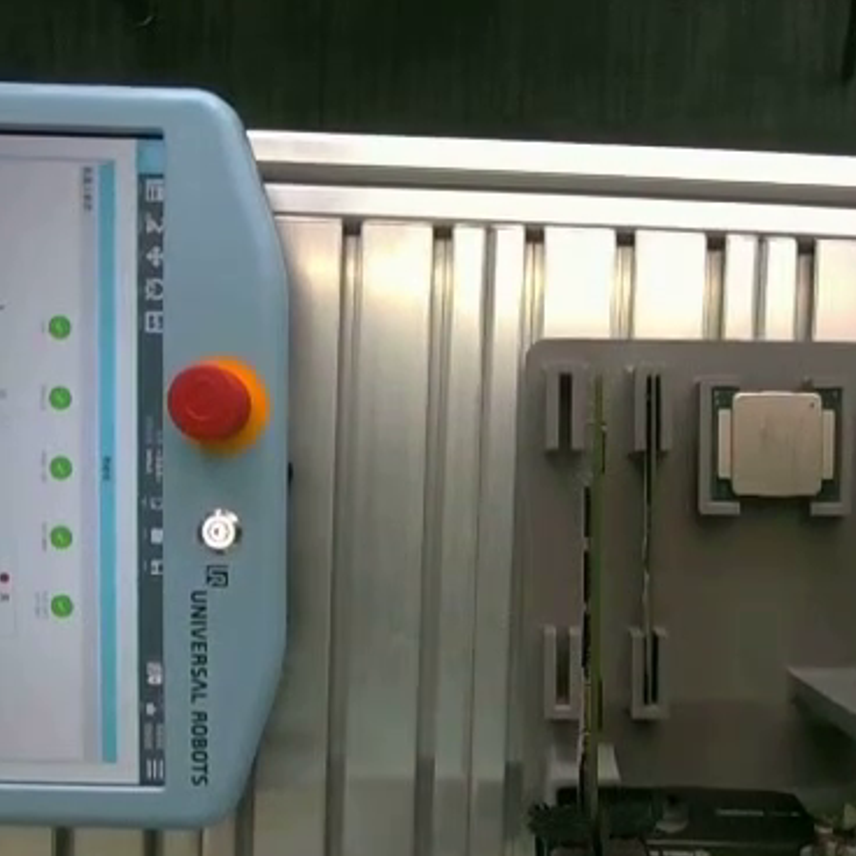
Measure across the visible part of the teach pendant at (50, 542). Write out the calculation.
True size ≈ 29.3 cm
Endpoints: (50, 87), (50, 824)
Apparent size = 824 - 87 = 737 px
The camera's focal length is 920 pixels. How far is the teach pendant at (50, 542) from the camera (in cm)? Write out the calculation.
Depth = focal length * true size / apparent size = 920 * 29.3 / 737 = 36.6 cm
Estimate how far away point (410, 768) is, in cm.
40.4
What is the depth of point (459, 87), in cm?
123.5
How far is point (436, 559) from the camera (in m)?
0.404
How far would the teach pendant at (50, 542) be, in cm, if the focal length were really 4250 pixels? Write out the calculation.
Depth = focal length * true size / apparent size = 4250 * 29.3 / 737 = 169.0 cm
